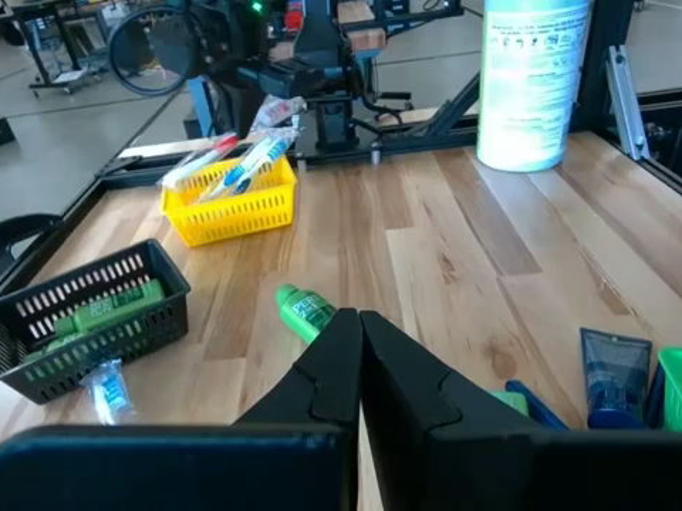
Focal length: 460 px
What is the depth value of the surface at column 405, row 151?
0.683 metres or so.

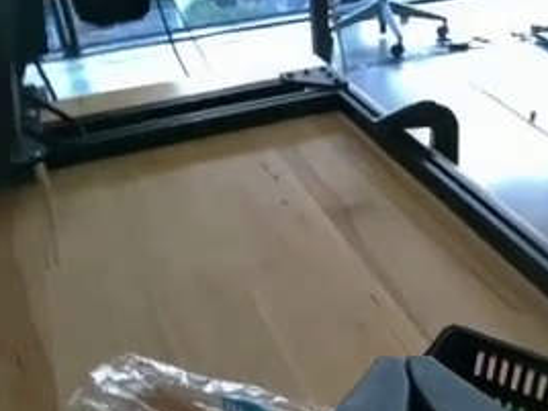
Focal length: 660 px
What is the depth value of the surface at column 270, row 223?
0.549 metres or so.

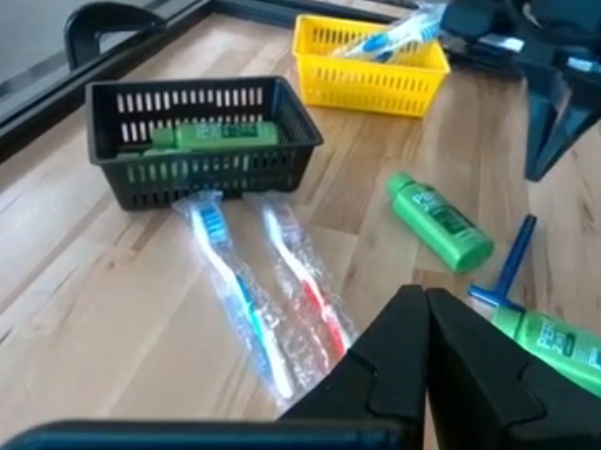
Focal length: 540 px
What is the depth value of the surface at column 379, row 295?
0.353 metres or so.

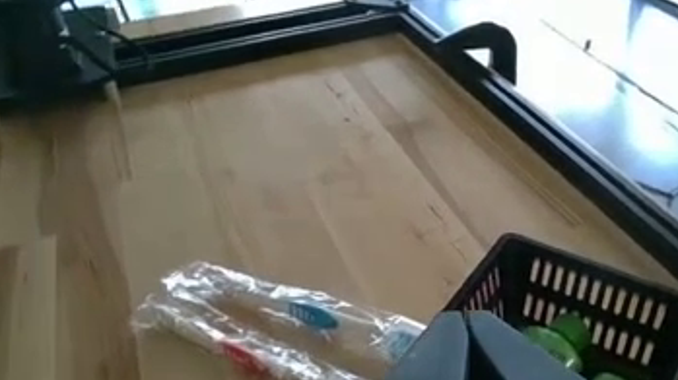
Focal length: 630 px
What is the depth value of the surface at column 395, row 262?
0.413 metres or so.

